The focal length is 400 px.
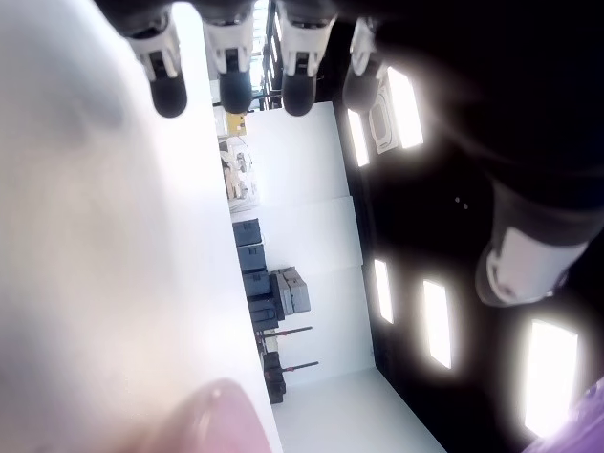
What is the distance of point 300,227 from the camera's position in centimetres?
353.1

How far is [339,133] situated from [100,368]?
3586mm

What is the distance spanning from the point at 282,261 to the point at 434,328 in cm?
170.3

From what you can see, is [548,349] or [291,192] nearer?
[548,349]

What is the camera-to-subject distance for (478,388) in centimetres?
212.0

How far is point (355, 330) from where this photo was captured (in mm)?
3520

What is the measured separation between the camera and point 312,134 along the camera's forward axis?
3537 mm

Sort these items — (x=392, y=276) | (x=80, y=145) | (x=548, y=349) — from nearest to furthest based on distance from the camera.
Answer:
(x=80, y=145) < (x=548, y=349) < (x=392, y=276)

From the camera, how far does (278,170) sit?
355.6 cm

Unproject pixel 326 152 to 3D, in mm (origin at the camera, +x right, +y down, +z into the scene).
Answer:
(218, -663, 3544)

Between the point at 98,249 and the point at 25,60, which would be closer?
the point at 25,60

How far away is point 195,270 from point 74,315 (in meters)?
0.144

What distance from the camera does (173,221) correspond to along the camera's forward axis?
16.7 cm

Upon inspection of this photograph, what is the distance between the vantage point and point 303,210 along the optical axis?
353.8 cm

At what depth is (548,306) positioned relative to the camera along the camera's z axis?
5.689 feet

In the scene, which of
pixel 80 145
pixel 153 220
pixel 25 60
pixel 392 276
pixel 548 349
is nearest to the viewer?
pixel 25 60

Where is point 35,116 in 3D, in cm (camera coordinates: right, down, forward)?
(-4.7, -2.0, 5.5)

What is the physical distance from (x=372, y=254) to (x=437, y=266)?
0.900m

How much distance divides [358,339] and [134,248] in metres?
3.612

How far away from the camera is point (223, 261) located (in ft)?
1.142

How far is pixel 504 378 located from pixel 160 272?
235.2cm

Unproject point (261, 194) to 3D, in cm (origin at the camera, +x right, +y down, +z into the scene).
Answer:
(-36.2, -28.6, 356.5)

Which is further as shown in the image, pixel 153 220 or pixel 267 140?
pixel 267 140
